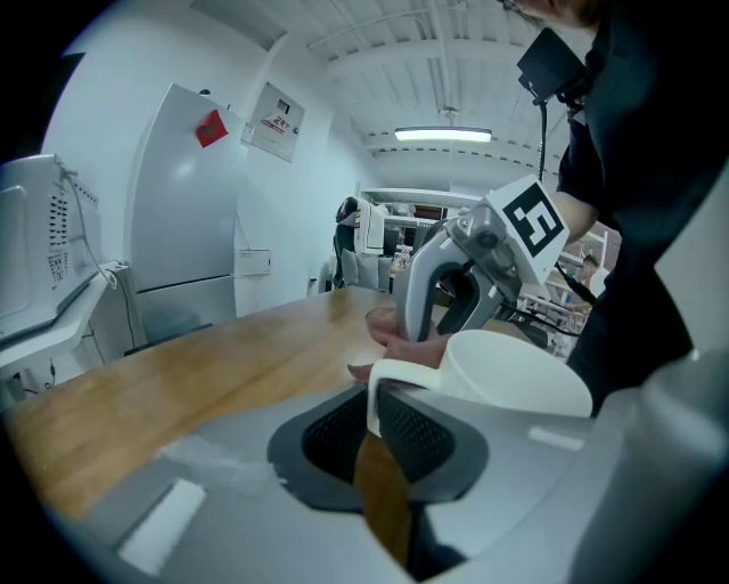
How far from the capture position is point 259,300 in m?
1.327

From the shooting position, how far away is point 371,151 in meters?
2.586

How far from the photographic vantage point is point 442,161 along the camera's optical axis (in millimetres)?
2412

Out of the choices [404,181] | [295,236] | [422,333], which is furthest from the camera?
[404,181]

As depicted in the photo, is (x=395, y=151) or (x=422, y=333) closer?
(x=422, y=333)

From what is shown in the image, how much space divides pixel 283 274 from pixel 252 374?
1559 millimetres

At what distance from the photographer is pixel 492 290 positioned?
141 mm

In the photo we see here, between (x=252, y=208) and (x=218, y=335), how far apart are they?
1309 millimetres

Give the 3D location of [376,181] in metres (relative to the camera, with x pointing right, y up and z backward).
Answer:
(0.158, 2.261, -3.026)

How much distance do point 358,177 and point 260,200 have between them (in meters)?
1.891

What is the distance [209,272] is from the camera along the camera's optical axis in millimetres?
658

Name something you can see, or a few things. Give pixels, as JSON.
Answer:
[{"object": "walls", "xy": [104, 104]}, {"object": "long lamp", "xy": [443, 136]}, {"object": "tall white cabinet", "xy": [188, 229]}]

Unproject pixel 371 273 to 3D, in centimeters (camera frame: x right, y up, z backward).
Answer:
(2.6, 17.6, -130.3)

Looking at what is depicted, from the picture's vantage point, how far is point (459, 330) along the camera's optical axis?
13.9 centimetres

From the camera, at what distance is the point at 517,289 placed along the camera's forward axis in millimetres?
139

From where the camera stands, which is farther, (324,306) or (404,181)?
(404,181)

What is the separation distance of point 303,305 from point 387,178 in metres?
3.576

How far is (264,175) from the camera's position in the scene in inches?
41.78
